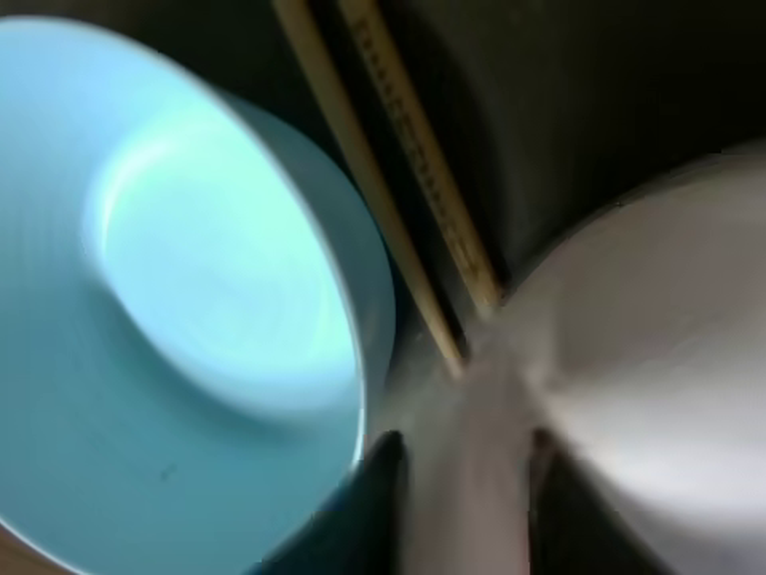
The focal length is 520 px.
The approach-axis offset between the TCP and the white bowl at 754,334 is 2 cm.
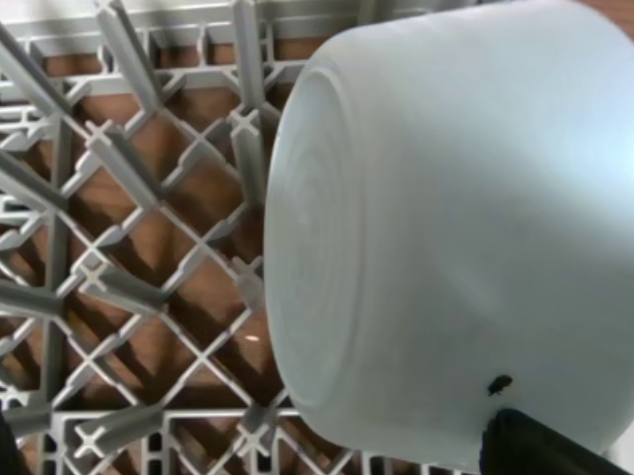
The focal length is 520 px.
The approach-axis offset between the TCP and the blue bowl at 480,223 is 1 cm.
